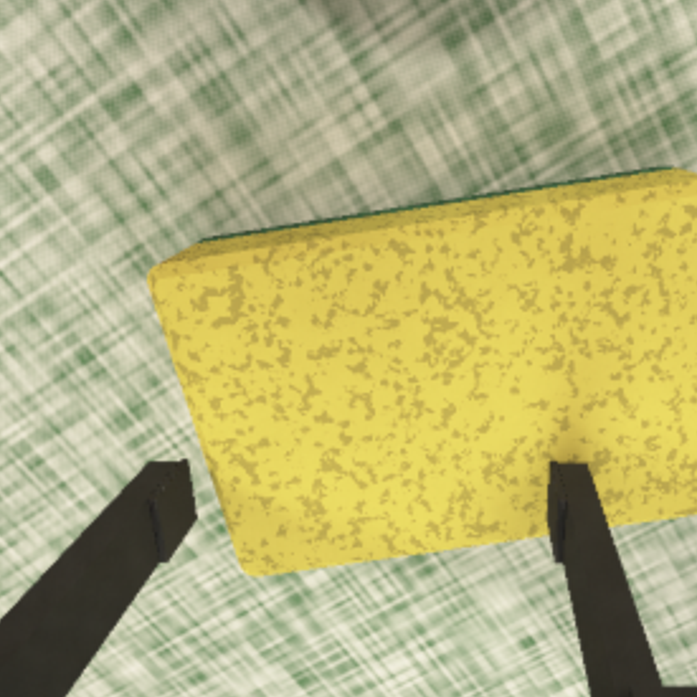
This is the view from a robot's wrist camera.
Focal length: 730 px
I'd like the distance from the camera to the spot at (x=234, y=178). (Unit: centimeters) 14.5 cm
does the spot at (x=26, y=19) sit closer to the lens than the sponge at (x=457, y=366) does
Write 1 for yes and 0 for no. 0
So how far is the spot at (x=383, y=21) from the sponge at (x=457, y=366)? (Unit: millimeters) 62 mm
